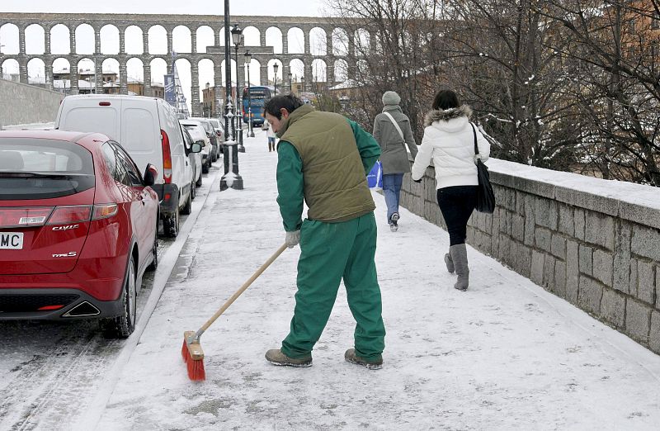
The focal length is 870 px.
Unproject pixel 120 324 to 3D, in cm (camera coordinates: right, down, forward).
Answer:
(-142, 74, 591)

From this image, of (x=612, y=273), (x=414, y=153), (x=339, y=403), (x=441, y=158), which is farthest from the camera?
(x=414, y=153)

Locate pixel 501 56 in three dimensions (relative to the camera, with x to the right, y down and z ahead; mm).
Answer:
(2446, -2269, 12461)

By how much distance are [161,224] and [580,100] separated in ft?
20.2

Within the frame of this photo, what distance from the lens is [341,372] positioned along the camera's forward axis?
16.8 ft

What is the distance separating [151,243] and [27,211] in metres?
2.55

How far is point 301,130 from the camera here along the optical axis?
16.1 ft

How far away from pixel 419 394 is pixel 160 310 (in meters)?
2.83

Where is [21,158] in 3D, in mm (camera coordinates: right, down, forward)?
(-2057, -383, 5820)

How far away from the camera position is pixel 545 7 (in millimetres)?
9211

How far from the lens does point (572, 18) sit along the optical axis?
34.7ft

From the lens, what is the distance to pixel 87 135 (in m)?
6.39

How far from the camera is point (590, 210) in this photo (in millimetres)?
6137

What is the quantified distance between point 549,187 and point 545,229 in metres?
0.39

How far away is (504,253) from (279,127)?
3.83 meters

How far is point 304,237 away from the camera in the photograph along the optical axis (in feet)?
16.4

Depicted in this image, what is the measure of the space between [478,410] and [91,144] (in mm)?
3329

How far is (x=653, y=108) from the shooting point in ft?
26.3

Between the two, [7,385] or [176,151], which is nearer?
[7,385]

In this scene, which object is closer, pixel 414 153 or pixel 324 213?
pixel 324 213

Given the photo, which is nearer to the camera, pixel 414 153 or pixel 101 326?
pixel 101 326

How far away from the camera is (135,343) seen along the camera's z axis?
5.85 m

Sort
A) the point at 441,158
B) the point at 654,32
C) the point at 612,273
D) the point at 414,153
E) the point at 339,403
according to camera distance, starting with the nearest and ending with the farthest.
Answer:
the point at 339,403
the point at 612,273
the point at 441,158
the point at 654,32
the point at 414,153
